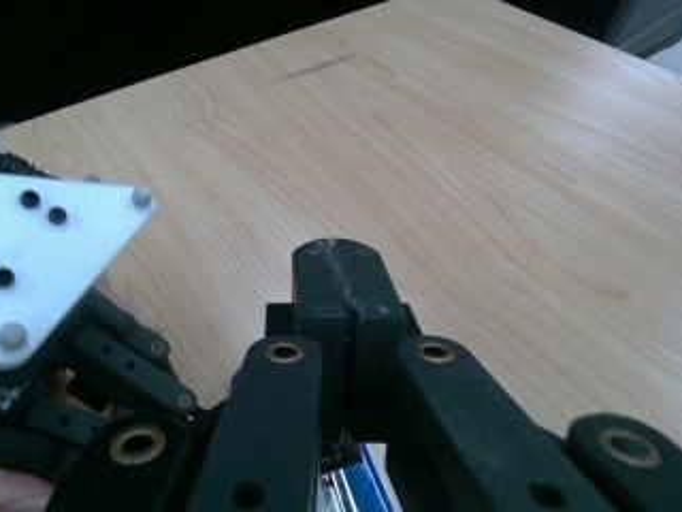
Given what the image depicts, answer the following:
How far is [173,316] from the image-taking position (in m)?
0.25

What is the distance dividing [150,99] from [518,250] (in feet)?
1.03

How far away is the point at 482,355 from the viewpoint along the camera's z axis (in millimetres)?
241

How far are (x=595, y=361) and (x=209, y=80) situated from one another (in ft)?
1.18

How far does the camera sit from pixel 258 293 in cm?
25.9

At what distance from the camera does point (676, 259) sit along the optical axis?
0.29 meters

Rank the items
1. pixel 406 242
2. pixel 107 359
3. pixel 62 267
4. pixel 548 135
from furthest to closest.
pixel 548 135
pixel 406 242
pixel 107 359
pixel 62 267

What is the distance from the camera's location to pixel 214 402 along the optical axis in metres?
0.22

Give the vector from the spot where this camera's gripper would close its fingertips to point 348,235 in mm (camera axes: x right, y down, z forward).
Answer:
(6, -19, 177)

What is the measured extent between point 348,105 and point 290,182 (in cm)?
10.4

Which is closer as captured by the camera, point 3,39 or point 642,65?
point 642,65

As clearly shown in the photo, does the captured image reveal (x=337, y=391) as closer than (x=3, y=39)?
Yes

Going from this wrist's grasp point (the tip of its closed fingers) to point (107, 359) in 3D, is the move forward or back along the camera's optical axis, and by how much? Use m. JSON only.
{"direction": "forward", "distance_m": 0.045}

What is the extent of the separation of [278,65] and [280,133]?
0.10 meters

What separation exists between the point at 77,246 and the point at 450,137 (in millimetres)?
302

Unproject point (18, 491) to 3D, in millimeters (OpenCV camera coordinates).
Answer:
(-93, 68, 124)

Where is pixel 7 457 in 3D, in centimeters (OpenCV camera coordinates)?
(-9.5, 5.8, 12.3)

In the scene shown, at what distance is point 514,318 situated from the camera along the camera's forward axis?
0.26m

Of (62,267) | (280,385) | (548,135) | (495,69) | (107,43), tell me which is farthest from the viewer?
(107,43)

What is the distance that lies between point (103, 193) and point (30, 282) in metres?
0.03

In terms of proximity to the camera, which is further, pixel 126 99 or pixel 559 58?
pixel 559 58

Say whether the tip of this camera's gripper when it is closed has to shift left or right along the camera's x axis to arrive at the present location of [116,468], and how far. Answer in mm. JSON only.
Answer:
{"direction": "left", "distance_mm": 23}

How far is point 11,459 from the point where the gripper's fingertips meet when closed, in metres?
0.11

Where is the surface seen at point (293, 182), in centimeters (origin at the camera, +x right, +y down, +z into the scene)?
(-3.4, -5.1, 31.9)

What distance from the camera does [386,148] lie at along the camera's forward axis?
1.139 ft

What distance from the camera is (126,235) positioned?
0.12 m

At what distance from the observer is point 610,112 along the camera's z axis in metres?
0.39
